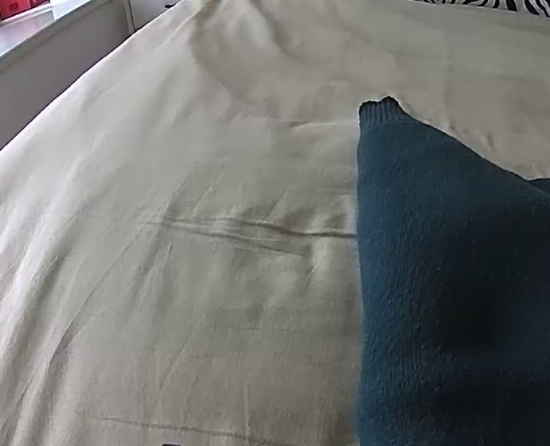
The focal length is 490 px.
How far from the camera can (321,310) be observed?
0.764ft

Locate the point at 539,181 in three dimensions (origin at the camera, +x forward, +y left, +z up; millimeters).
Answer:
(276, -163, 31)

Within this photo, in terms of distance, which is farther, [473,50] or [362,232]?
[473,50]

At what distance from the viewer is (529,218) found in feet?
0.70

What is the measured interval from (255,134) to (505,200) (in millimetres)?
210

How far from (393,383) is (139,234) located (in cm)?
19.1

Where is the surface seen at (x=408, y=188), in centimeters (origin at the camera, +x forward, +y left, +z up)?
(23.8, -6.6, 1.8)

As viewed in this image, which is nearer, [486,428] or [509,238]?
[486,428]

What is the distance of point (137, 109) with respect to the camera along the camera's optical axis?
455 mm

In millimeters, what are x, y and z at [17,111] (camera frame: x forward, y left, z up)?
(1278, 771, 347)

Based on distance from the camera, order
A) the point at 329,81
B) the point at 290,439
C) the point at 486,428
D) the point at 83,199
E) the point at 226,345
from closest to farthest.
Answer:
the point at 486,428
the point at 290,439
the point at 226,345
the point at 83,199
the point at 329,81

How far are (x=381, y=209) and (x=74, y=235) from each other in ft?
0.67

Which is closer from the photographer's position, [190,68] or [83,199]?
[83,199]

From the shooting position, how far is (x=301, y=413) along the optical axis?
19.3cm

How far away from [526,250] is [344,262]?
95mm

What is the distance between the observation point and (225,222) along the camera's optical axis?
0.30 metres

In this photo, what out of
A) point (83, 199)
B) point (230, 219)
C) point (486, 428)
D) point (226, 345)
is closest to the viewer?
point (486, 428)

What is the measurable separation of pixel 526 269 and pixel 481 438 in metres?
0.08

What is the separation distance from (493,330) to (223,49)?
0.49 meters

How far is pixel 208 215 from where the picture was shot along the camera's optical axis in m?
0.30

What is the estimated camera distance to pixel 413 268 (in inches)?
7.81

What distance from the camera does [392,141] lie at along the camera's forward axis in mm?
277

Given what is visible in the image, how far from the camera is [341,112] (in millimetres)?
400
